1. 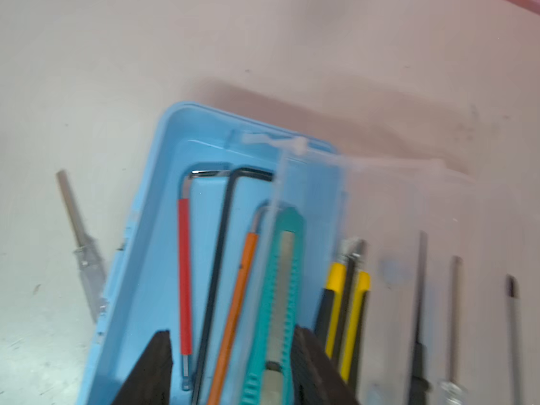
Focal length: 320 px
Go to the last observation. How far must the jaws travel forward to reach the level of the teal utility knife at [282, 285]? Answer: 103 mm.
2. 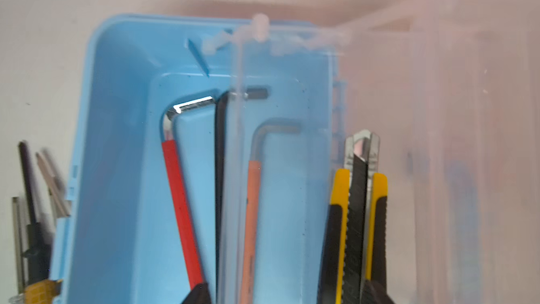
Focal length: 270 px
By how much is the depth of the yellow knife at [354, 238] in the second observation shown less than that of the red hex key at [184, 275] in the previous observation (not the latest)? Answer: 154 mm.
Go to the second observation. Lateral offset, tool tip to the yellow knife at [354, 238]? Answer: Right 39 mm.
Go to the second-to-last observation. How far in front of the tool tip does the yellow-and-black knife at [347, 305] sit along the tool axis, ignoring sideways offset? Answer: 95 mm.
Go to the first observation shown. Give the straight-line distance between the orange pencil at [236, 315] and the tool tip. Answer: 213 mm.
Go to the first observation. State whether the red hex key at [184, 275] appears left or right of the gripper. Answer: Left.
